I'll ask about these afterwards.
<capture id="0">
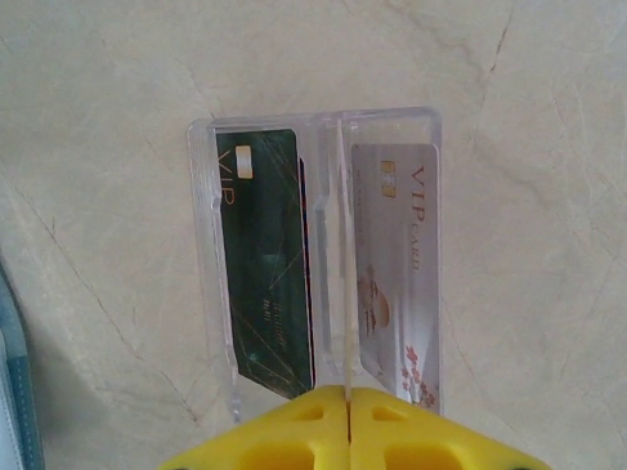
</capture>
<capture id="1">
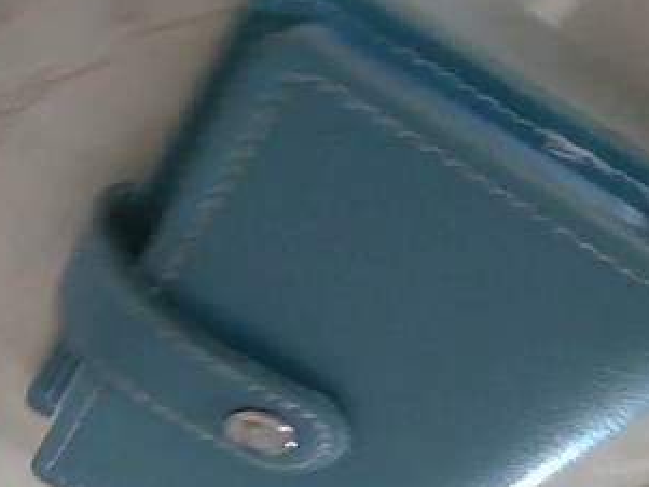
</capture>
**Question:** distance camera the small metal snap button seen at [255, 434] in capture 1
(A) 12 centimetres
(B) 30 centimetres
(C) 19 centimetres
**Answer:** A

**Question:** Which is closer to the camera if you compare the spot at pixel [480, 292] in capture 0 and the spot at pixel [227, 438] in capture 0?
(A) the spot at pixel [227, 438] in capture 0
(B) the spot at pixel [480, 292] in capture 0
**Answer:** A

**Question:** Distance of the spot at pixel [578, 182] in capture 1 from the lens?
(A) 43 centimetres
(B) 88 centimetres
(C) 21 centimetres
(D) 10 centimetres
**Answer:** D

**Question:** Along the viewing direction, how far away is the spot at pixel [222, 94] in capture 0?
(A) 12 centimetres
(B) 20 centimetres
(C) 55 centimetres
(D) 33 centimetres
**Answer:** B

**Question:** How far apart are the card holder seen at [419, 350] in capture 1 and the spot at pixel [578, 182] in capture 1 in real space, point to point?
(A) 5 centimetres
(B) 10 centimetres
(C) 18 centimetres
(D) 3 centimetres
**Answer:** D

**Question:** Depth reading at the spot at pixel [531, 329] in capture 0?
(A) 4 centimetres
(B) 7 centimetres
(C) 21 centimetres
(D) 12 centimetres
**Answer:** C

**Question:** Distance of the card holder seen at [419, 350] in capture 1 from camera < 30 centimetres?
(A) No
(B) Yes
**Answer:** B

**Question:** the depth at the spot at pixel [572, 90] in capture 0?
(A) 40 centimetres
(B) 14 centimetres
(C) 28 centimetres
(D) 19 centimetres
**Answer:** D

